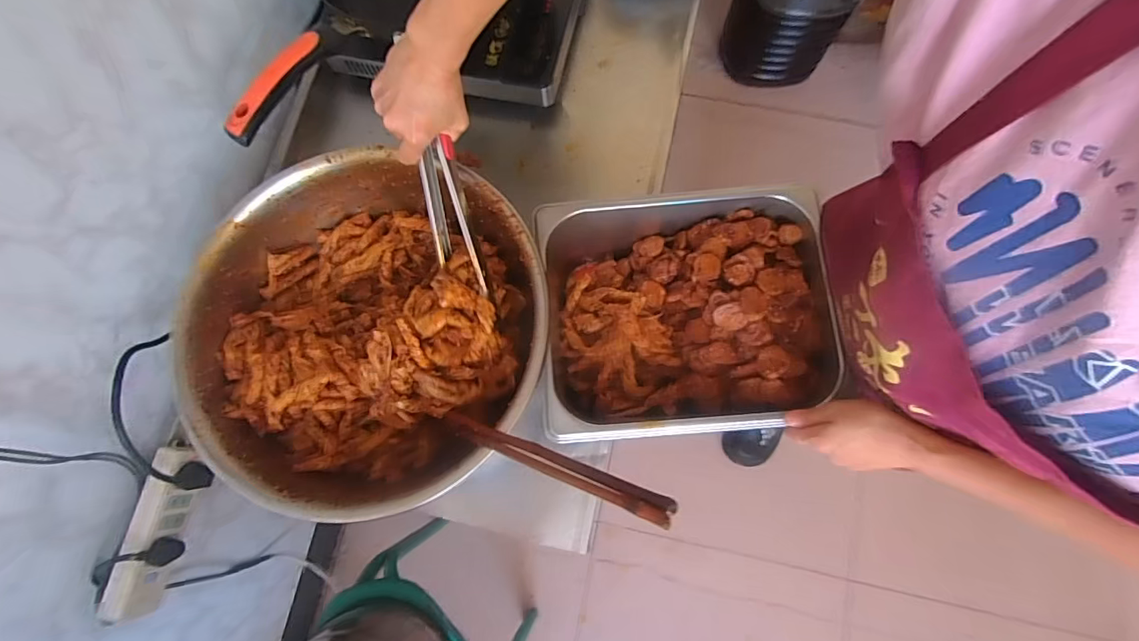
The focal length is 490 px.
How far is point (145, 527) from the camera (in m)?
0.587
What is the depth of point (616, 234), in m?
0.523
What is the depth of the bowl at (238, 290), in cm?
57.1
